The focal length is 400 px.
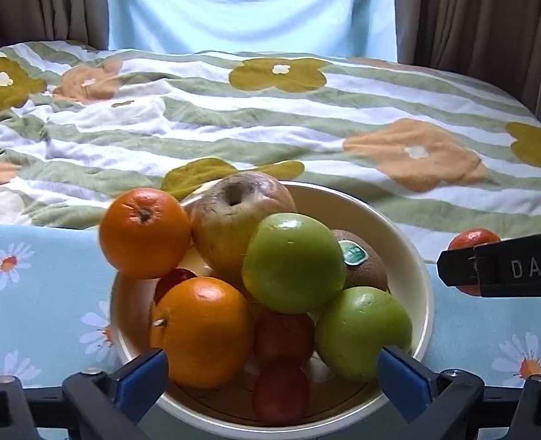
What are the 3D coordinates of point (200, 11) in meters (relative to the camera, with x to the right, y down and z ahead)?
(-0.270, -0.819, 1.384)

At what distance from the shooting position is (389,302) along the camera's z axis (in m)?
0.196

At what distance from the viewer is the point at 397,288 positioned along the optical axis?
25.1 centimetres

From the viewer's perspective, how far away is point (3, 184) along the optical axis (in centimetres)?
74.2

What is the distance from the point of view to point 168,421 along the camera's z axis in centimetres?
20.3

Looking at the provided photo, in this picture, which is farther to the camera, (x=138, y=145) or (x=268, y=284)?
(x=138, y=145)

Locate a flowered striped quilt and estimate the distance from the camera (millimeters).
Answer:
(257,119), 866 millimeters

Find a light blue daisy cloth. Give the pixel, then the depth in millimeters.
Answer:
(12,299), 271 millimeters

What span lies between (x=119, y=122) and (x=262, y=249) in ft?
2.693

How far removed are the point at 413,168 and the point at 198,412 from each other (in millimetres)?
633

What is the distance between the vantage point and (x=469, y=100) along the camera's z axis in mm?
980

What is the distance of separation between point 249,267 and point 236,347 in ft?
0.135

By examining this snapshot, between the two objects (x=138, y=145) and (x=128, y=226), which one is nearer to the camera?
(x=128, y=226)

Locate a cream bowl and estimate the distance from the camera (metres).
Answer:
(419, 289), 0.235 metres

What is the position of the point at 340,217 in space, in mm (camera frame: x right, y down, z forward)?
(53, -2, 298)

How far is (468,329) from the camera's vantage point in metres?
0.247

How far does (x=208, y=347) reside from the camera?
0.615ft

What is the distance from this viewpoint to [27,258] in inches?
12.06

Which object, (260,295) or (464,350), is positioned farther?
(464,350)

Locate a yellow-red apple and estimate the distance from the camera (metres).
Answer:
[235,218], 0.238 metres

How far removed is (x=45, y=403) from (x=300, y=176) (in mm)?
593
